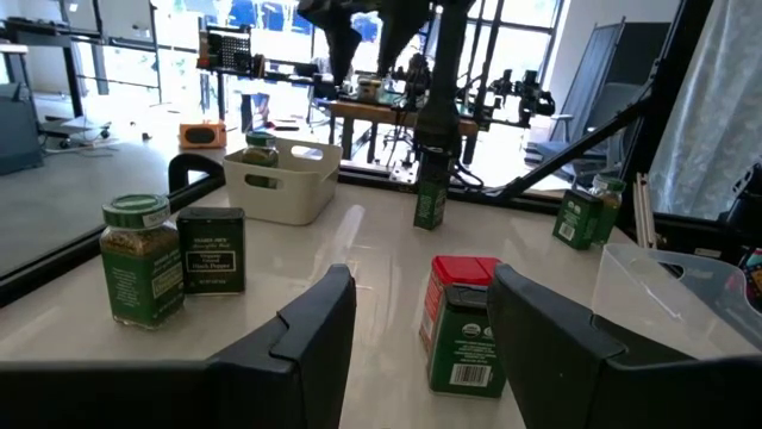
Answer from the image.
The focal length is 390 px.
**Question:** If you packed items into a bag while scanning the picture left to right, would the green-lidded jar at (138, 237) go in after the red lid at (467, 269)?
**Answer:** no

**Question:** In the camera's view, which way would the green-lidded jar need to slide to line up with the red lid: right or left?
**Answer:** right

